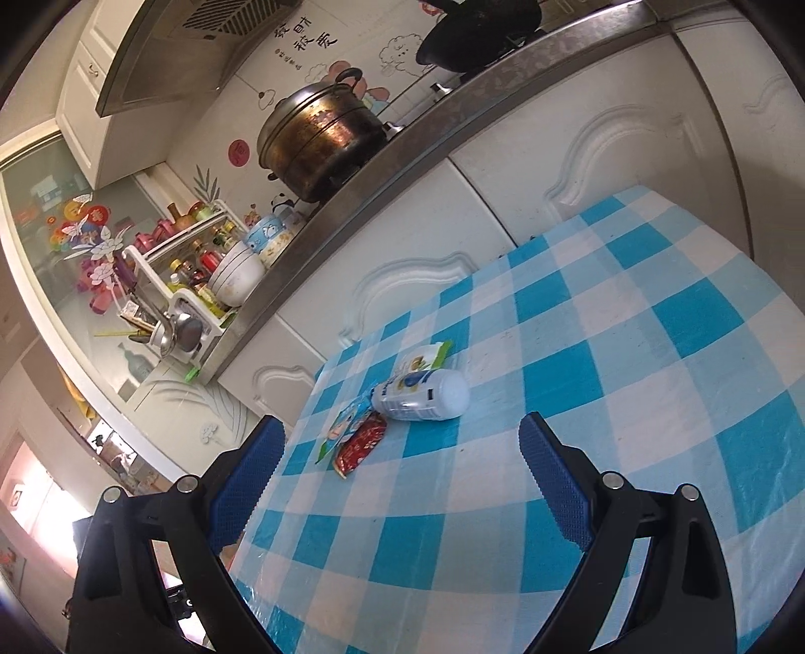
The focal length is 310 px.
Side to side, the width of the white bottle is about 0.04m.
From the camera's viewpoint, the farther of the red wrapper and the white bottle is the red wrapper.
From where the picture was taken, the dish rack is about 0.59m away.
